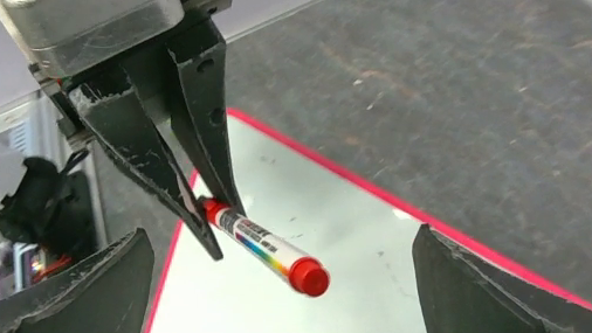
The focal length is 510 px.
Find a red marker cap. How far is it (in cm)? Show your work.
Location: (307, 275)
Edges: (294, 263), (324, 293)
Size in the image = √((324 − 294)² + (293 − 263)²) = 42 px
Actual size ≈ 1.2 cm
Depth = focal length × actual size ÷ size in the image = 510 × 1.2 ÷ 42 = 14.6 cm
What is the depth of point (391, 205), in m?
0.343
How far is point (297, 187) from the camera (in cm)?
38.6
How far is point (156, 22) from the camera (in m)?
0.139
